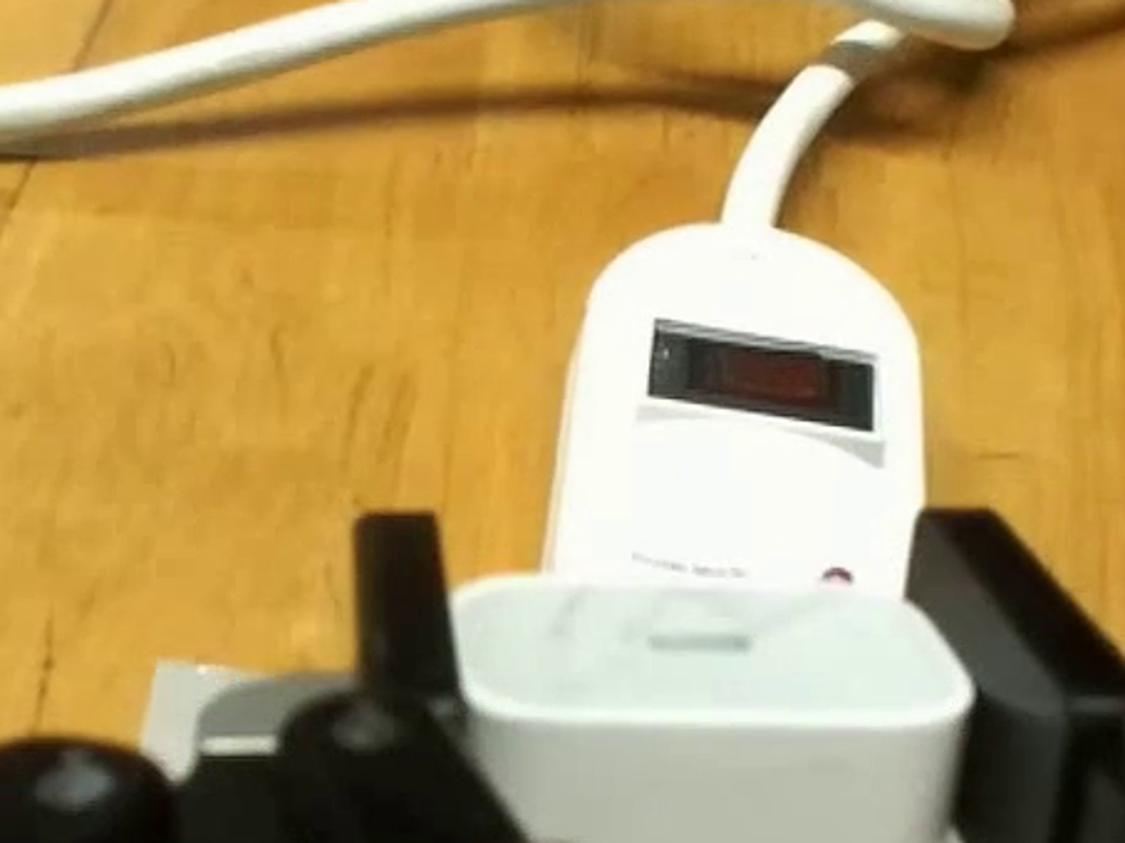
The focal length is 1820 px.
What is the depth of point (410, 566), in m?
0.15
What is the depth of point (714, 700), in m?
0.15
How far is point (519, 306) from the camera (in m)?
0.32
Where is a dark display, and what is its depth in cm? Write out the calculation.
Pixel: (707, 368)
Endpoints: (649, 357), (874, 395)
Apparent span = √((874 − 649)² + (395 − 357)²) = 228 px
True span ≈ 3.2 cm
Distance = focal length × true span / apparent span = 1820 × 3.2 / 228 = 25.5 cm
